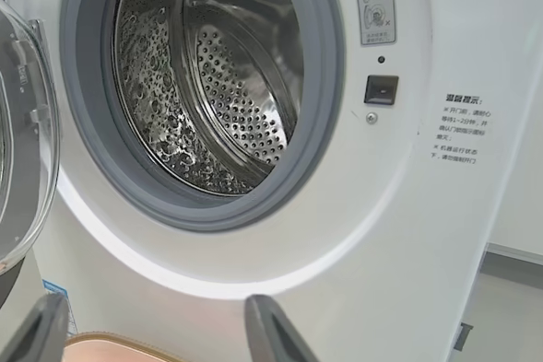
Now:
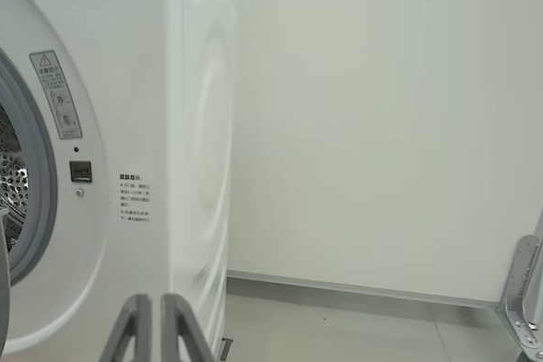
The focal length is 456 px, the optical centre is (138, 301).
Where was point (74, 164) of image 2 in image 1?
[373, 79]
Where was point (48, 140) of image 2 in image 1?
[342, 46]
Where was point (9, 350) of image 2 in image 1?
[231, 296]
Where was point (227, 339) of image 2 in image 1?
[465, 325]
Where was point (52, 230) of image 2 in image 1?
[317, 165]
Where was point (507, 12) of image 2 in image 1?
out of view
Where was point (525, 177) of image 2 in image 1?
out of view
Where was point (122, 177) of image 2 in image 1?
[450, 98]
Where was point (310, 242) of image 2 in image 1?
out of view
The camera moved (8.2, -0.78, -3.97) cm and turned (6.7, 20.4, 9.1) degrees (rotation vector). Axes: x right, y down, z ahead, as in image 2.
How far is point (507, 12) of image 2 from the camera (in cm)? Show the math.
Same point in image 1: out of view, so can't triangulate
Depth ≈ 68.3 cm
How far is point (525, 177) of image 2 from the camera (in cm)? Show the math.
Same point in image 1: out of view, so can't triangulate
Depth ≈ 78.8 cm
